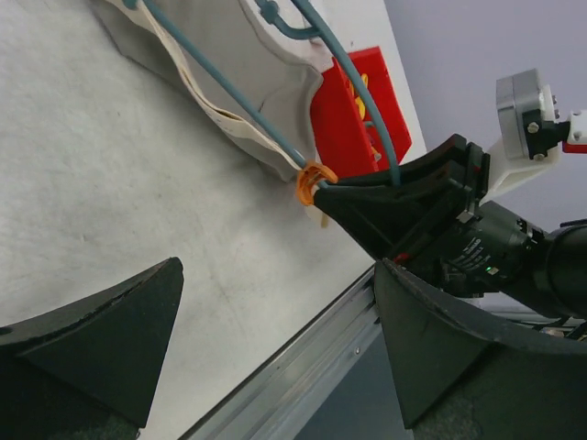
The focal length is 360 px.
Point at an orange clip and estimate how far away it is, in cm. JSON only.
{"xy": [315, 171], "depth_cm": 29.0}
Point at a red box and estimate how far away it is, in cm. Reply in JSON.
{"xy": [345, 142], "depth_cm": 44.1}
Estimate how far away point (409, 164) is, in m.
0.280
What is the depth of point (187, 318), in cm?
31.8
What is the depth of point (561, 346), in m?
0.061
